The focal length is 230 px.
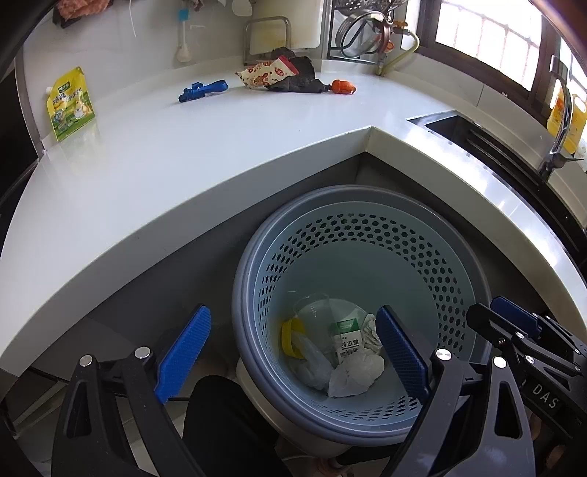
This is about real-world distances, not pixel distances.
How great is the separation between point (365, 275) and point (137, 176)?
341mm

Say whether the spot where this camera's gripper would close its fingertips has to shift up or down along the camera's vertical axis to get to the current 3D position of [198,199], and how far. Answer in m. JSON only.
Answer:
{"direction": "up", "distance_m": 0.066}

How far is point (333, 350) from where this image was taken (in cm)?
35.7

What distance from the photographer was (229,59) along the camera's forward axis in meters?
0.51

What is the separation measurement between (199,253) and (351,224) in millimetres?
194

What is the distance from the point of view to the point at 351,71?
0.54 meters

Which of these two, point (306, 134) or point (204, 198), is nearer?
point (204, 198)

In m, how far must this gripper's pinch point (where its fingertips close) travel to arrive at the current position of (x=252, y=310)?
0.05

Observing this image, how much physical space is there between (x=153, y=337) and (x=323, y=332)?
0.28m

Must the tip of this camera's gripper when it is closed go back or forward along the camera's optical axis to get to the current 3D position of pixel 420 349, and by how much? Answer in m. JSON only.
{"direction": "back", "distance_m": 0.060}

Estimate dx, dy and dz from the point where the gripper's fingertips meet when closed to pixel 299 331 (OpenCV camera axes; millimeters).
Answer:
(9, 109, 229)

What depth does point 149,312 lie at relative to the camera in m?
0.17

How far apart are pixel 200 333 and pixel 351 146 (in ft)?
0.75

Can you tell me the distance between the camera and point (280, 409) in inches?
4.90

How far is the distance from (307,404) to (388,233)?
23.6cm

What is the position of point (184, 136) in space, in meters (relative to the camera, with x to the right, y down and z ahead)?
(-0.113, -0.113, 0.193)

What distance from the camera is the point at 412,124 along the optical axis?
0.26m

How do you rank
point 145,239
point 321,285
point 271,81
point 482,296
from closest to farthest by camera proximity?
point 145,239 → point 482,296 → point 271,81 → point 321,285

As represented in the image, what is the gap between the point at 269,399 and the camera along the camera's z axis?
0.13 meters

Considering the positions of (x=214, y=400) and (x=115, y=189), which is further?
(x=214, y=400)

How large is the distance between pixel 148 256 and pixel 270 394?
0.13 m

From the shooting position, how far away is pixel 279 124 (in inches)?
8.23

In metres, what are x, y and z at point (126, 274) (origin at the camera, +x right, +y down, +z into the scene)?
(-0.119, 0.021, 0.126)

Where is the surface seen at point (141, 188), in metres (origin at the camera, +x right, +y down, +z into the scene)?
(-0.118, -0.044, 0.140)

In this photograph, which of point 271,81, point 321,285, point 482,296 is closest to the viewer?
point 482,296

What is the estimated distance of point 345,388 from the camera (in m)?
0.30
